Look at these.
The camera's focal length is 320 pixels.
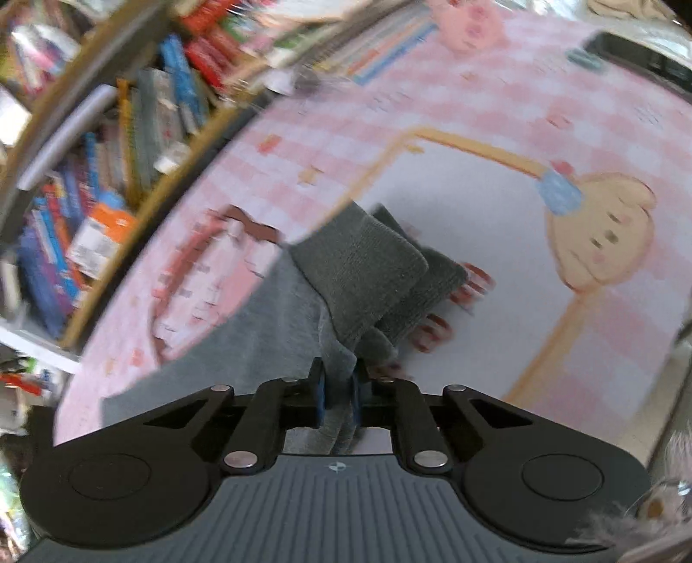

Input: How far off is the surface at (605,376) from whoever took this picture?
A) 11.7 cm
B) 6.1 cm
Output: A
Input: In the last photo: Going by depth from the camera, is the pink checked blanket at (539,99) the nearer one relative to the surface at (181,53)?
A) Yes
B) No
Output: A
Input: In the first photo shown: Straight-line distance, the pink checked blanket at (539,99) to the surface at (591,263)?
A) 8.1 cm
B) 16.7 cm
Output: B
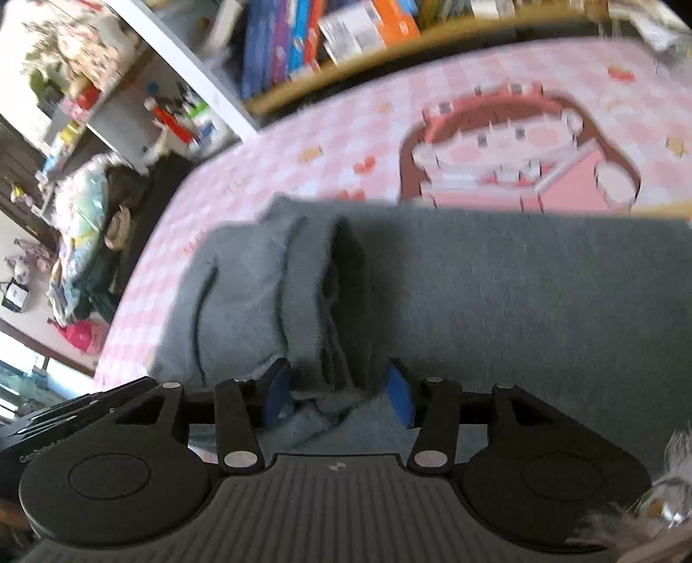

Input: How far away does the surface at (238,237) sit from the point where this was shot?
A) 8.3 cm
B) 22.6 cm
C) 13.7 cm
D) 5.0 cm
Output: B
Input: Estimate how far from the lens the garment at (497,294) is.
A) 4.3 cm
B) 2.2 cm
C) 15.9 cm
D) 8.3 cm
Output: C
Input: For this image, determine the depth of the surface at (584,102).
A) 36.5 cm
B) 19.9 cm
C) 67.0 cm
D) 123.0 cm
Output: B
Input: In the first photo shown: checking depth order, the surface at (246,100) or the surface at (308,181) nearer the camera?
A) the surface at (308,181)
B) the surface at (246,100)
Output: A
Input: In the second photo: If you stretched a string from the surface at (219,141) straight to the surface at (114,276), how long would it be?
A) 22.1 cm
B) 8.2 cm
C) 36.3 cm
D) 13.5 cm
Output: C
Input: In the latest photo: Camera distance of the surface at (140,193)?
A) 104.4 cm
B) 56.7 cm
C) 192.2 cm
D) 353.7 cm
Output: B
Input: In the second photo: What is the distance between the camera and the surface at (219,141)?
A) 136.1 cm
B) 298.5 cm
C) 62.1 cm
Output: C
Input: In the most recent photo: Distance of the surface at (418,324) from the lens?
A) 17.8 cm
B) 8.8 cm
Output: A
